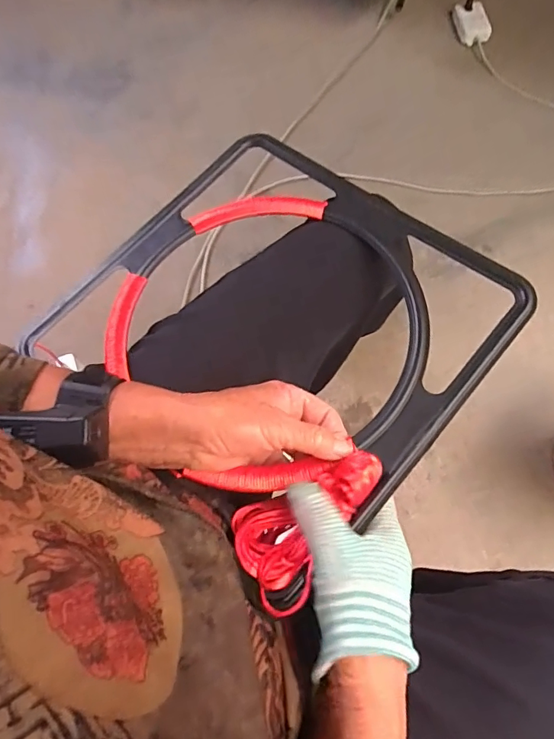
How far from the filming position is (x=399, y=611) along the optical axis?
283 millimetres

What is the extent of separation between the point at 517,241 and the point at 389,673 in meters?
1.043

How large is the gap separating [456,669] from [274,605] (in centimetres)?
16.9

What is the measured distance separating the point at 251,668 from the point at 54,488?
14.0cm

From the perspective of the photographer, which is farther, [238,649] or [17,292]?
[17,292]

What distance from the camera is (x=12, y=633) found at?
17.6cm

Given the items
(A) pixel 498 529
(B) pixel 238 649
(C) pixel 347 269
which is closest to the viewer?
(B) pixel 238 649

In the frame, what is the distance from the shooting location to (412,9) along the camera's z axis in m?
1.290

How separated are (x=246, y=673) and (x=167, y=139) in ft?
4.164

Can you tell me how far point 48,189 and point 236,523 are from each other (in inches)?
46.06

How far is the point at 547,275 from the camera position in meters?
1.031

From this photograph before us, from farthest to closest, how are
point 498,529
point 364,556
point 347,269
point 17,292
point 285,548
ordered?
point 17,292 > point 498,529 > point 347,269 > point 285,548 > point 364,556

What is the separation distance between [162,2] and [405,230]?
65.99 inches

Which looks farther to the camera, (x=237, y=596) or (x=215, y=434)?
(x=215, y=434)

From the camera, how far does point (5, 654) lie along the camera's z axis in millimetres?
170

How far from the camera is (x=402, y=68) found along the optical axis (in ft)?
4.548

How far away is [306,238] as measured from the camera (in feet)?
1.427

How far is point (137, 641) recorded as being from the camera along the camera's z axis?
0.692 ft

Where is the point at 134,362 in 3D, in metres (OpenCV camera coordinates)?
(-0.126, -0.007, 0.410)

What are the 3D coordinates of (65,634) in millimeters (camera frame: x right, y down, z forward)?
(-87, 109, 190)

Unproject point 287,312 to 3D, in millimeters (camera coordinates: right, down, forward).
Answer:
(10, -51, 412)

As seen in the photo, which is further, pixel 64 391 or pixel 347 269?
pixel 347 269

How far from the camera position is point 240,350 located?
41.8 cm
